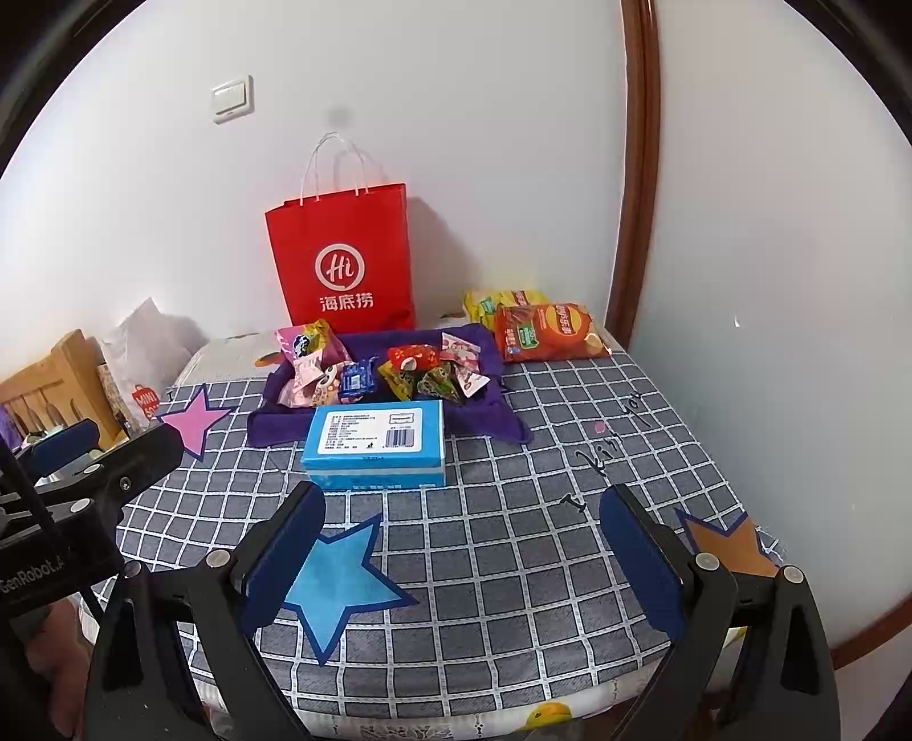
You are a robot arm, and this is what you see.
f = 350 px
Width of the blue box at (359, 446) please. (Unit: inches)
3.9
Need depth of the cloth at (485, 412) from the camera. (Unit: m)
0.435
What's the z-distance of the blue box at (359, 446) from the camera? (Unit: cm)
35.8
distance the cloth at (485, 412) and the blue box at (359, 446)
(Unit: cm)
16.1
